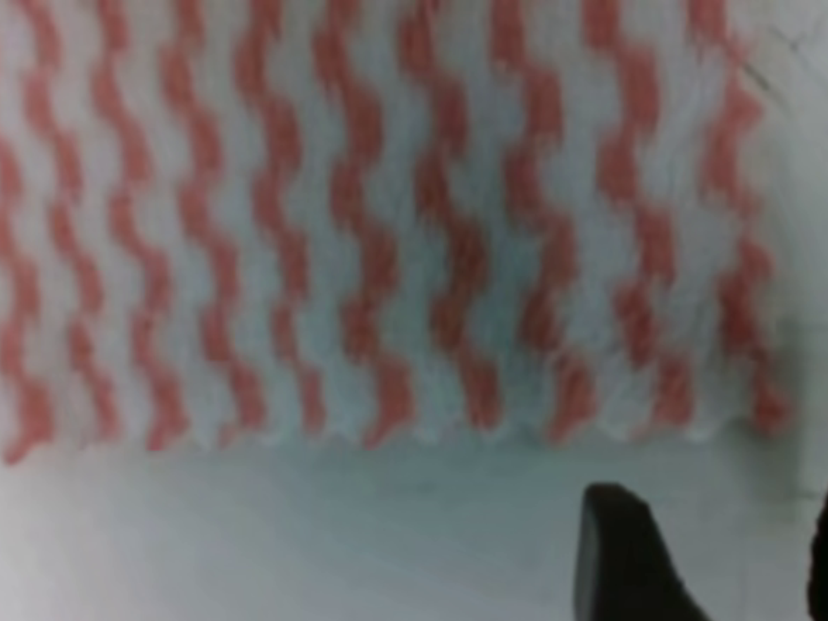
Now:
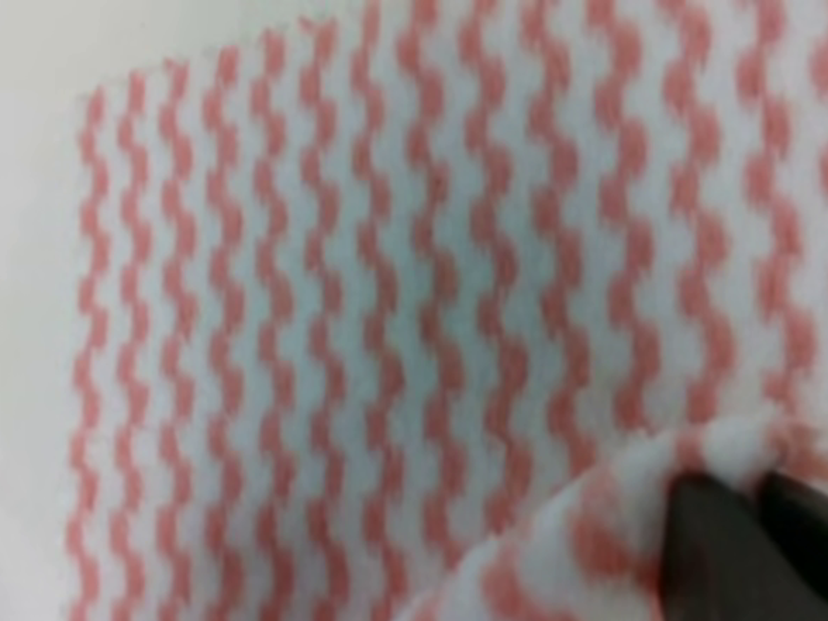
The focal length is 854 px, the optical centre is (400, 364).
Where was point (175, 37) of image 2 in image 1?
out of view
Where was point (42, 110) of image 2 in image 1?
out of view
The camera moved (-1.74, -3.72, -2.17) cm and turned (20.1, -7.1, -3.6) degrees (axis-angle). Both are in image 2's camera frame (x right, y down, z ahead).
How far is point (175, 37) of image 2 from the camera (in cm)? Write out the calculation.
In image 1: out of view, so can't triangulate
Depth ≈ 21.6 cm
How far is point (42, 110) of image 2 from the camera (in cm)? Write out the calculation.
In image 1: out of view, so can't triangulate
Depth ≈ 23.1 cm
